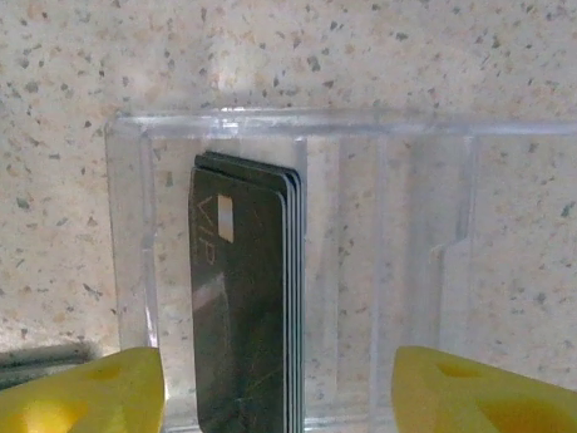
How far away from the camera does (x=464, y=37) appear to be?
0.497 ft

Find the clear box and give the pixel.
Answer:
[519,259]

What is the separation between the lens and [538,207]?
16.7 centimetres

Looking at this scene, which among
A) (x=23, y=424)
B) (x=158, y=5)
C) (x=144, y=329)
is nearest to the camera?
(x=23, y=424)

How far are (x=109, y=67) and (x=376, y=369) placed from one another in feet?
0.432

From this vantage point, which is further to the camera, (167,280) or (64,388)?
(167,280)

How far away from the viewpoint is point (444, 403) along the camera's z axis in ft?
0.232

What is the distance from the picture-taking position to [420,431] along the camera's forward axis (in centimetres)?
8.1

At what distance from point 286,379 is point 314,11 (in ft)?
0.338

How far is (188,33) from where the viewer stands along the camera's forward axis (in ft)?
0.462

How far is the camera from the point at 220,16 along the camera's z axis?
14.1 centimetres

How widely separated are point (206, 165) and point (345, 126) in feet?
0.149

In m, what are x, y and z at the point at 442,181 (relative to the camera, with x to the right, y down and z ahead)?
(0.050, -0.012, 0.161)

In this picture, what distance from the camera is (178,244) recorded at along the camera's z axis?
0.508 feet

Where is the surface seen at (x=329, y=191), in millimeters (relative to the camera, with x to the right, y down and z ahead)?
(13, -8, 157)

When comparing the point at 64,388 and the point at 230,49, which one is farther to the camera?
the point at 230,49

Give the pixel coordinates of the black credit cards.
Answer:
(243, 309)

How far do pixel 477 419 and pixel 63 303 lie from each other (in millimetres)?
131

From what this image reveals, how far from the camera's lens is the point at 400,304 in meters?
0.169
